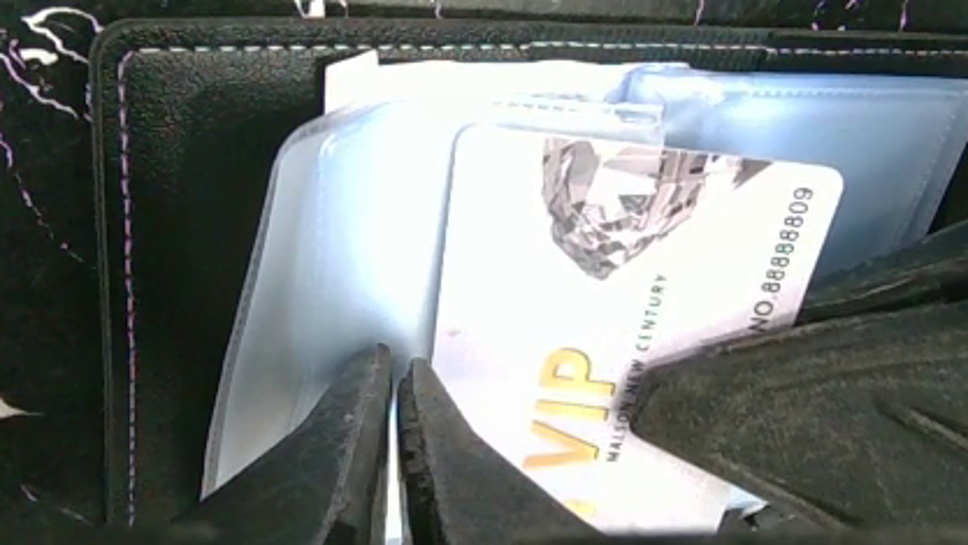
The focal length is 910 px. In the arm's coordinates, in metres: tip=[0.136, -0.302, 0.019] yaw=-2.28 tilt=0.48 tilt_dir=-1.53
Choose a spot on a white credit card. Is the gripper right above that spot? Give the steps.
White credit card: pixel (600, 258)
Going straight down, the gripper lands at: (381, 359)
Gap right in the picture ≈ 0.031 m
Gap up in the picture ≈ 0.021 m
Picture right, in the arm's axes = (cos(yaw), sin(yaw)) = (cos(-2.28), sin(-2.28)) = (-0.651, -0.759)
Picture up, in the arm's axes = (-sin(yaw), cos(yaw)) = (0.759, -0.651)
Move = gap right × picture right + gap up × picture up = 0.031 × (-0.651, -0.759) + 0.021 × (0.759, -0.651) = (-0.004, -0.037) m
Goal = tip + move = (0.136, -0.302) + (-0.004, -0.037) = (0.132, -0.339) m
Distance to move = √((-0.004)² + (-0.037)²) = 0.037 m
Lined up (within 0.02 m)? 0.037 ≥ 0.02, so no
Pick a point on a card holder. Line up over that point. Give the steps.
Card holder: pixel (198, 100)
Going straight down, the gripper lands at: (381, 359)
Gap right in the picture ≈ -0.025 m
Gap up in the picture ≈ 0.049 m
Picture right, in the arm's axes = (cos(yaw), sin(yaw)) = (cos(-2.28), sin(-2.28)) = (-0.651, -0.759)
Picture up, in the arm's axes = (-sin(yaw), cos(yaw)) = (0.759, -0.651)
Move = gap right × picture right + gap up × picture up = -0.025 × (-0.651, -0.759) + 0.049 × (0.759, -0.651) = (0.053, -0.013) m
Goal = tip + move = (0.136, -0.302) + (0.053, -0.013) = (0.189, -0.315) m
Distance to move = √(0.053² + (-0.013)²) = 0.055 m
Lined up before moving (within 0.02 m)? 0.055 ≥ 0.02, so no
